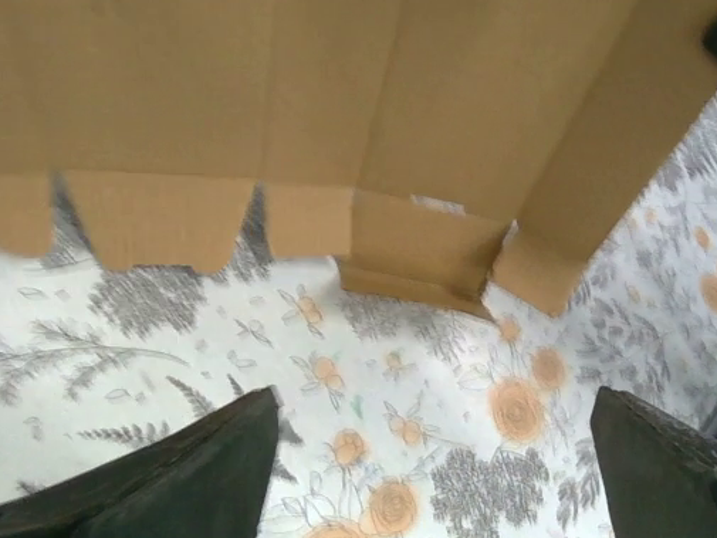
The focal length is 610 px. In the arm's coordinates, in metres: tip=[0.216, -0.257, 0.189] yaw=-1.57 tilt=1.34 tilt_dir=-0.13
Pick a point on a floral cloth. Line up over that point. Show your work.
Floral cloth: at (27, 364)
Going straight down, the gripper lands at: (255, 501)
Error right in the picture ≈ -0.105 m
Error up in the picture ≈ 0.049 m
Picture right, in the arm's axes = (cos(yaw), sin(yaw)) = (cos(-1.57), sin(-1.57)) = (0.001, -1.000)
Picture up, in the arm's axes = (-sin(yaw), cos(yaw)) = (1.000, 0.001)
Move = error right × picture right + error up × picture up = -0.105 × (0.001, -1.000) + 0.049 × (1.000, 0.001) = (0.049, 0.105) m
Target = tip + move = (0.216, -0.257) + (0.049, 0.105) = (0.265, -0.152) m
Distance to move = √(0.049² + 0.105²) = 0.116 m
Lined up to begin with (within 0.02 m)? 0.116 ≥ 0.02, so no
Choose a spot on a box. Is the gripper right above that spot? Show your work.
Box: at (449, 111)
Going straight down, the gripper lands at: (255, 501)
Error right in the picture ≈ 0.039 m
Error up in the picture ≈ 0.166 m
Picture right, in the arm's axes = (cos(yaw), sin(yaw)) = (cos(-1.57), sin(-1.57)) = (0.001, -1.000)
Picture up, in the arm's axes = (-sin(yaw), cos(yaw)) = (1.000, 0.001)
Move = error right × picture right + error up × picture up = 0.039 × (0.001, -1.000) + 0.166 × (1.000, 0.001) = (0.166, -0.039) m
Target = tip + move = (0.216, -0.257) + (0.166, -0.039) = (0.382, -0.296) m
Distance to move = √(0.166² + (-0.039)²) = 0.171 m
Lined up (within 0.02 m)? 0.171 ≥ 0.02, so no
